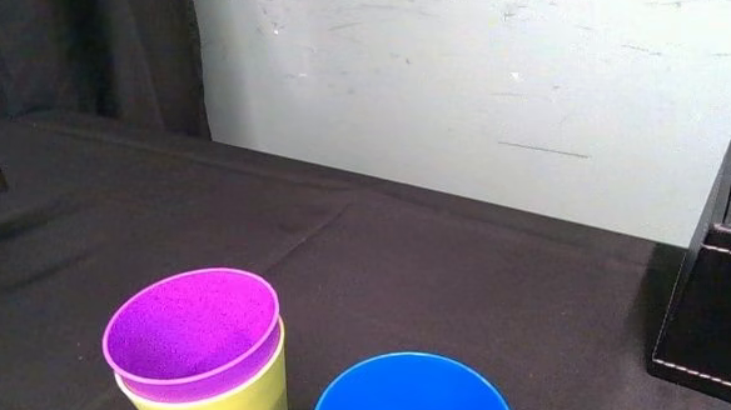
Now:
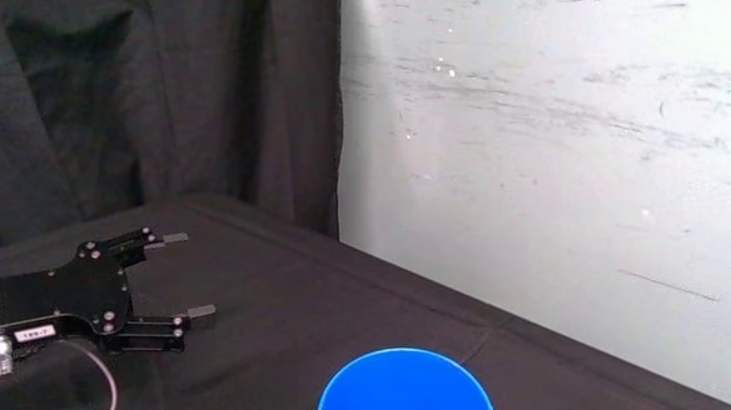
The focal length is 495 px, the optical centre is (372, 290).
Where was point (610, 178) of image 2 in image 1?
[478, 42]
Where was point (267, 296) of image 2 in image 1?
[114, 193]
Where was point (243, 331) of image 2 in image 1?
[83, 227]
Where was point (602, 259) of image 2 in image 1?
[482, 133]
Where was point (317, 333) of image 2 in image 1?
[168, 218]
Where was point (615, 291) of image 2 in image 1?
[498, 166]
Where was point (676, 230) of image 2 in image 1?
[545, 89]
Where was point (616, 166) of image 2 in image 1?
[482, 29]
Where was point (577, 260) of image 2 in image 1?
[459, 139]
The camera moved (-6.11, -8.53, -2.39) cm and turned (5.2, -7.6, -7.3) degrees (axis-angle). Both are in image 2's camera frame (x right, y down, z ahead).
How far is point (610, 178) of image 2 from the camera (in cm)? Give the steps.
Match in image 1: (478, 42)
Lens distortion: small
With the camera's turn undone = (478, 42) rotated by (-5.2, 7.6, 7.3) degrees = (572, 106)
Parallax in y = 106 - 178 = -72 px
Pixels from centre = 106 - 290 = -184 px
Depth = (focal length * move down - pixels from centre * move ahead) / parallax = (495 * (-8.53) - (-184) * (-2.39)) / (-72) = (-4222.35 - 439.76) / (-72) = -4662.11 / (-72) = 64.8 cm
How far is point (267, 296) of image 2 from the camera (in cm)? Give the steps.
Match in image 1: (114, 193)
Lens distortion: small
With the camera's turn undone = (114, 193) rotated by (-5.2, 7.6, 7.3) degrees = (206, 217)
Parallax in y = 217 - 296 = -79 px
Pixels from centre = 217 - 290 = -73 px
Depth = (focal length * move down - pixels from centre * move ahead) / parallax = (495 * (-8.53) - (-73) * (-2.39)) / (-79) = (-4222.35 - 174.47) / (-79) = -4396.82 / (-79) = 55.7 cm
